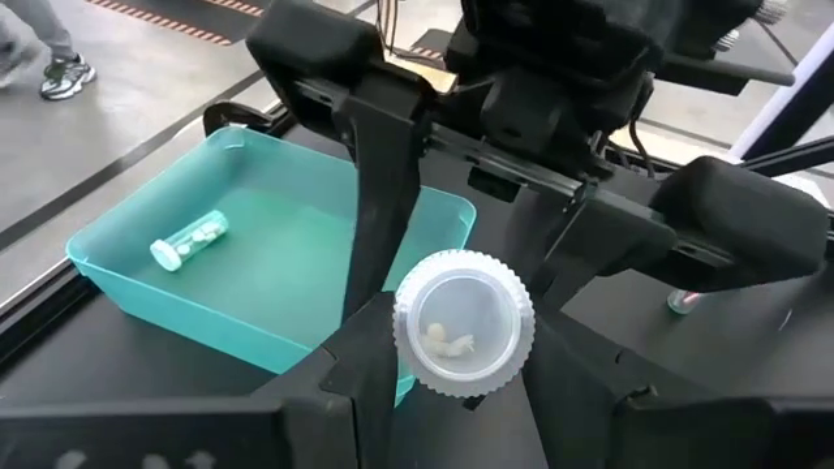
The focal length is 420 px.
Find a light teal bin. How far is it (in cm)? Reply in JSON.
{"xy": [250, 298], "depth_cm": 34.8}
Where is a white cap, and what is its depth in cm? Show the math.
Position in the image: (464, 319)
Endpoints: (463, 250), (463, 396)
Apparent size = 396 - 250 = 146 px
Physical size: about 3.2 cm
Depth = focal length * physical size / apparent size = 420 * 3.2 / 146 = 9.2 cm
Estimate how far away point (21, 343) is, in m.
0.295
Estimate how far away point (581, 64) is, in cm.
11.9
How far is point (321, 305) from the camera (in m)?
0.353
